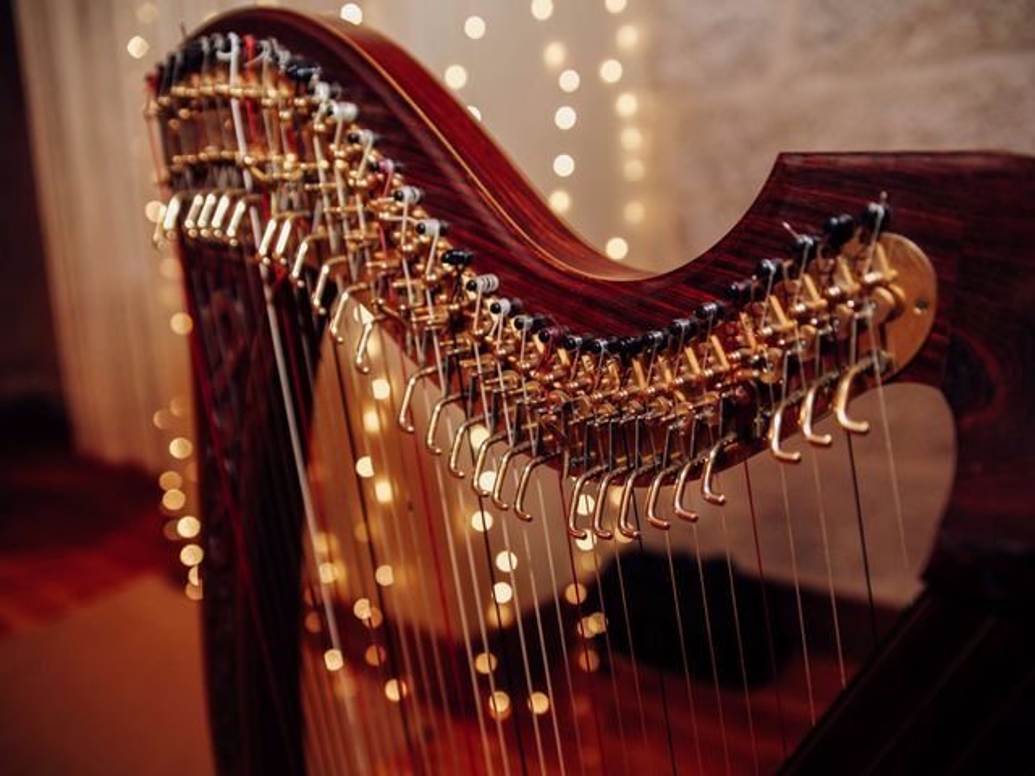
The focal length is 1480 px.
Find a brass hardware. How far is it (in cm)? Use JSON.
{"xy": [574, 501], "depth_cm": 56.9}
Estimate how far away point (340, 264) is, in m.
0.668
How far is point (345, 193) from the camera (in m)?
0.647
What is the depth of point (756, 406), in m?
0.517
